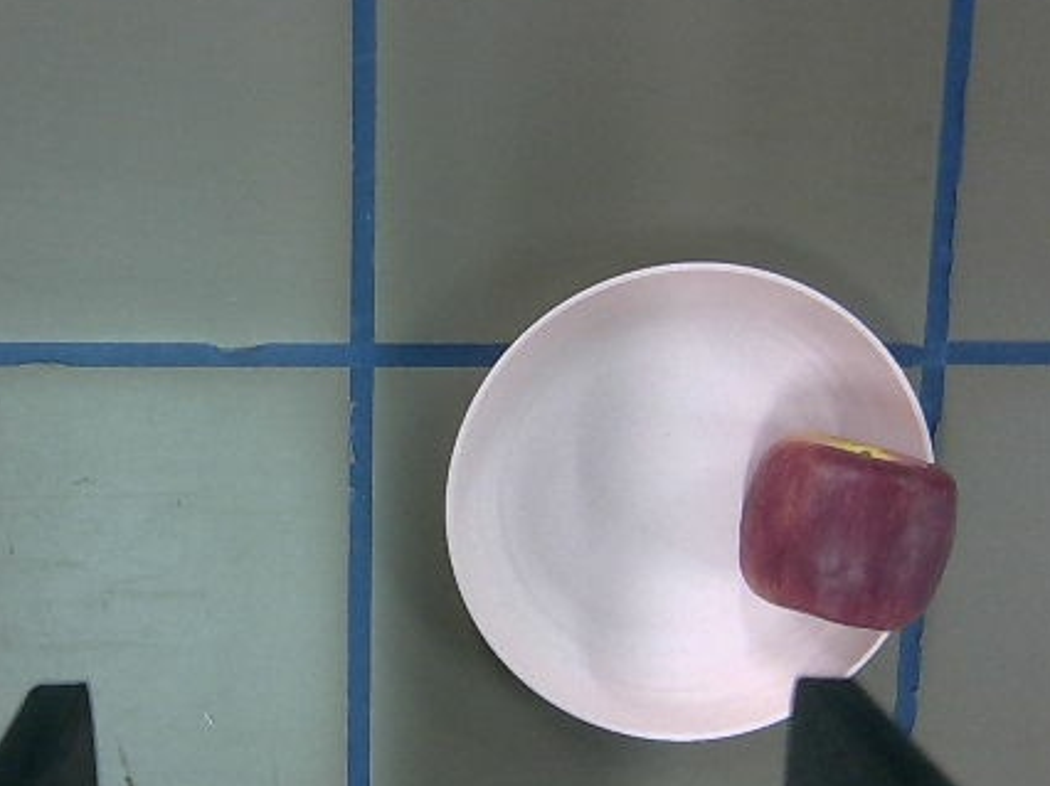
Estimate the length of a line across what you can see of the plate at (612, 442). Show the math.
True size ≈ 19.4 cm
Edges: (623, 730), (739, 266)
Apparent size = √((739 − 623)² + (730 − 266)²) = 478 px
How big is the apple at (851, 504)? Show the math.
True size ≈ 6.7 cm
Edges: (824, 616), (867, 444)
Apparent size = √((867 − 824)² + (616 − 444)²) = 177 px
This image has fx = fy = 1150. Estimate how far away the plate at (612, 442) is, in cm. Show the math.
Distance from the camera = focal length × true size / apparent size = 1150 × 19.4 / 478 = 46.7 cm
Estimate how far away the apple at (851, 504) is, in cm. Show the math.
Distance from the camera = focal length × true size / apparent size = 1150 × 6.7 / 177 = 43.5 cm
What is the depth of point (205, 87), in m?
0.465
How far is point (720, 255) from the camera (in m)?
0.473
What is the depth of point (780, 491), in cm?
43.2
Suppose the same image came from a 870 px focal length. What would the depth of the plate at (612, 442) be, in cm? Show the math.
Distance from the camera = focal length × true size / apparent size = 870 × 19.4 / 478 = 35.3 cm
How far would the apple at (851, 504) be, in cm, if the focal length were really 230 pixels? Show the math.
Distance from the camera = focal length × true size / apparent size = 230 × 6.7 / 177 = 8.7 cm
